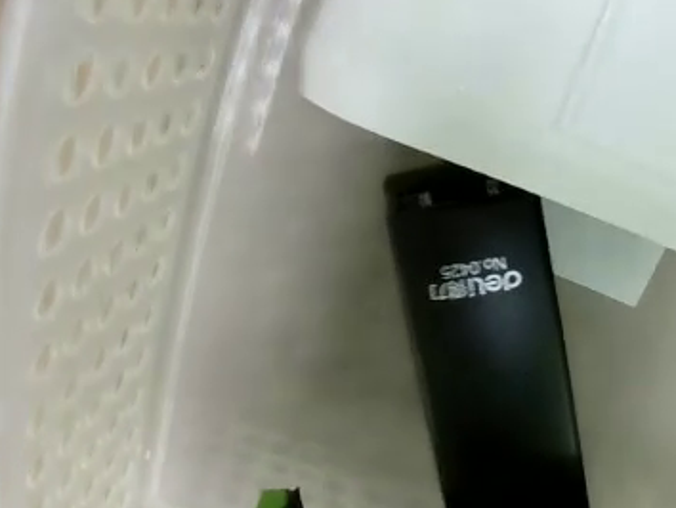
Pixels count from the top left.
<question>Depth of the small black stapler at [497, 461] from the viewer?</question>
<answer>5.1 in</answer>
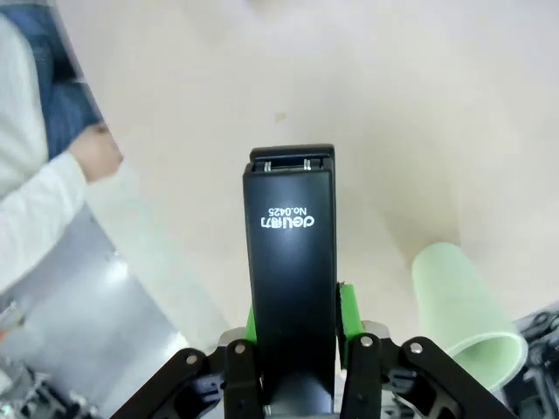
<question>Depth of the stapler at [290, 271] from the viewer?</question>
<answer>4.1 in</answer>
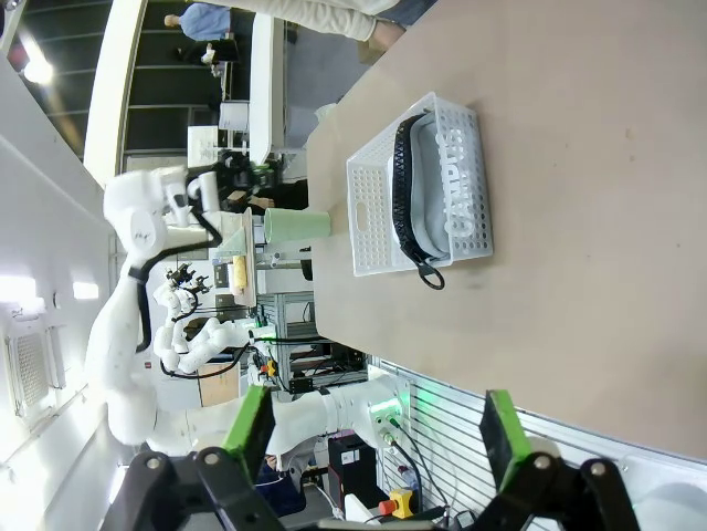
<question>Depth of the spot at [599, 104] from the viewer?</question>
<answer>12.4 in</answer>
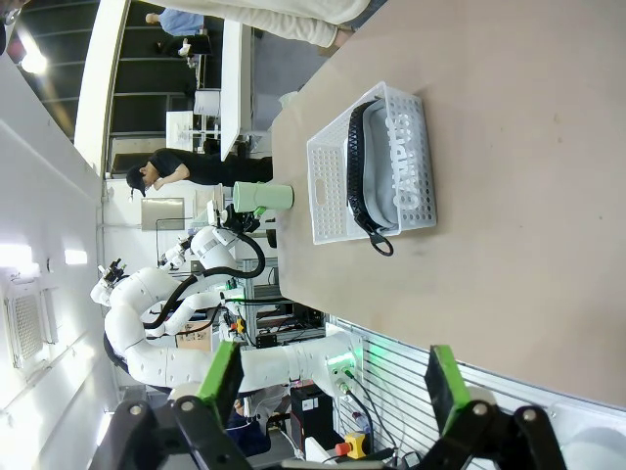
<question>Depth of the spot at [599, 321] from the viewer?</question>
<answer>10.7 in</answer>
